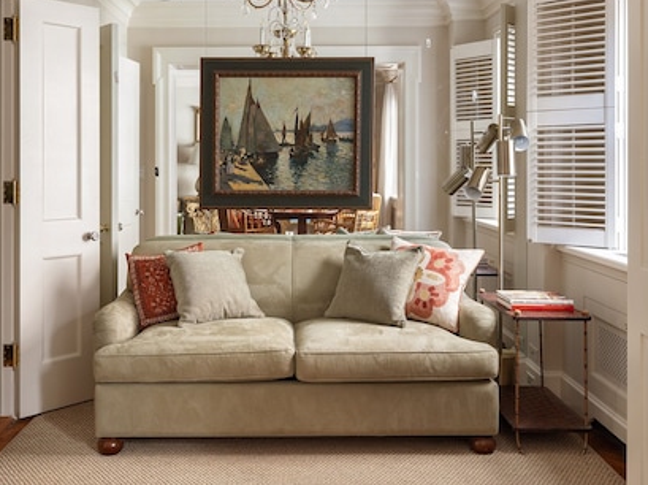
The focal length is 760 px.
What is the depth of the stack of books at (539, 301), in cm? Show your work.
Edge pixels: (497, 299), (573, 301)
Real size ~ 35.9 cm
Size in the image = sqrt((573 - 497)**2 + (301 - 299)**2) = 76 px
Distance = focal length * real size / size in the image = 760 * 35.9 / 76 = 359.0 cm
